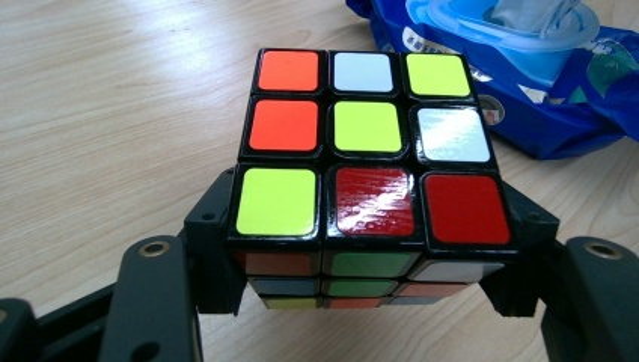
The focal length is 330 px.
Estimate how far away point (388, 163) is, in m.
0.08
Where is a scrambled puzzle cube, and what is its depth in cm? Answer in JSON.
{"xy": [369, 151], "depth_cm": 7.6}
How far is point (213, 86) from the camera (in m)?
0.21
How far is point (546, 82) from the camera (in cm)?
18.3
